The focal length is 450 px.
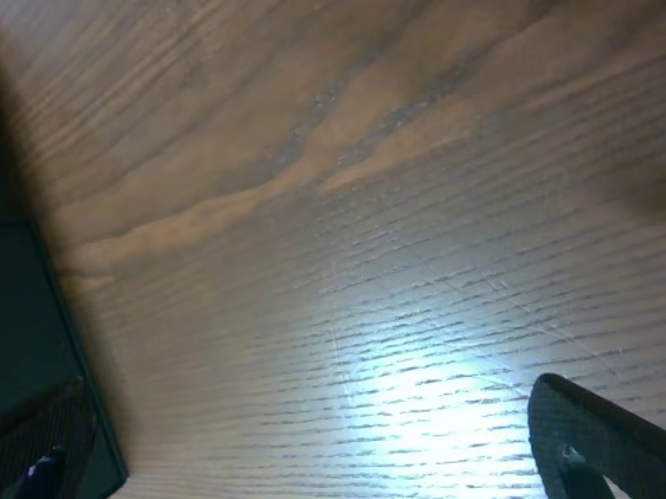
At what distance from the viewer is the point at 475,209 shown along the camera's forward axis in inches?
5.93

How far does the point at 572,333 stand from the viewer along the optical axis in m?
0.146

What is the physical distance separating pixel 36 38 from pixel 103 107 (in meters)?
0.062

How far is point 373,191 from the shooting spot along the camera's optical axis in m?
0.165

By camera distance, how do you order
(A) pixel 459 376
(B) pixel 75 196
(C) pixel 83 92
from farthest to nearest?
(B) pixel 75 196 → (C) pixel 83 92 → (A) pixel 459 376

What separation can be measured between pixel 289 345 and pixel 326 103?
0.103 metres

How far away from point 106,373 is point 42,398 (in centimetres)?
20.8

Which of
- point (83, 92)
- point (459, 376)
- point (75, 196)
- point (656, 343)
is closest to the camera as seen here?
point (656, 343)

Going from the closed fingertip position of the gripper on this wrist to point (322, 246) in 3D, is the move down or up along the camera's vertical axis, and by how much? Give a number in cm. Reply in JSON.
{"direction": "up", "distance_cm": 3.6}

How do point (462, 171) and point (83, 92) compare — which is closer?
point (462, 171)

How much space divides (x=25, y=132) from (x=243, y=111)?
16.1 centimetres

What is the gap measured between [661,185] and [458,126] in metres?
0.057

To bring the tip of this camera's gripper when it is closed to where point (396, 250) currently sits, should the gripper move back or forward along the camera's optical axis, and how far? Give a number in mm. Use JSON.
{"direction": "forward", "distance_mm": 71}

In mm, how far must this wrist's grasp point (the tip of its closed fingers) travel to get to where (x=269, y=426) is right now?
130

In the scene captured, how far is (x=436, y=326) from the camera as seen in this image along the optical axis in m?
0.165

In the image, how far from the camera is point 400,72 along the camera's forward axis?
0.152m

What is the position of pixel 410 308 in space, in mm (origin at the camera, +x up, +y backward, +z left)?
(-22, -168, -28)

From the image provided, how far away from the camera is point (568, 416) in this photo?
0.080 m

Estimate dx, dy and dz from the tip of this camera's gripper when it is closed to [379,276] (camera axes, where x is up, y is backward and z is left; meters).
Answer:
(0.024, -0.076, -0.024)

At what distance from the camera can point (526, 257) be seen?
0.482ft

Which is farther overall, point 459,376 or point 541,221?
point 459,376

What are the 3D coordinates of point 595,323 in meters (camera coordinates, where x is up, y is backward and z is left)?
(-0.023, -0.142, -0.080)

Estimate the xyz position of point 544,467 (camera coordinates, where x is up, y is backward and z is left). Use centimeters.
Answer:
(-4.2, -8.9, -4.0)

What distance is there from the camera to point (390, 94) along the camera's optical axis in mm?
155

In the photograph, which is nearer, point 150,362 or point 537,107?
point 537,107

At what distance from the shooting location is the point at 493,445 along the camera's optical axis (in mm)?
165

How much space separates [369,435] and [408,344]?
0.154ft
